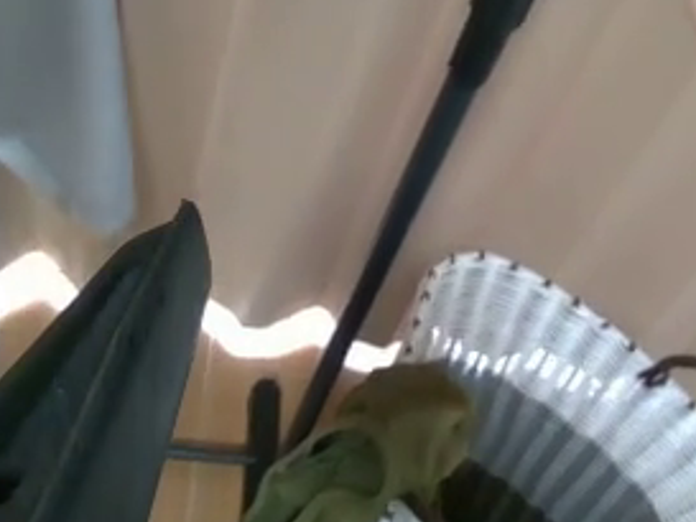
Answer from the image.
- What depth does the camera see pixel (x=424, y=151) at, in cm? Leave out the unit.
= 86.3
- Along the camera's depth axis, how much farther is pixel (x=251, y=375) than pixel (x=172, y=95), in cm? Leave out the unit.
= 20.8
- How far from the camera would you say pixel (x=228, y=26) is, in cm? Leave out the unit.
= 78.9
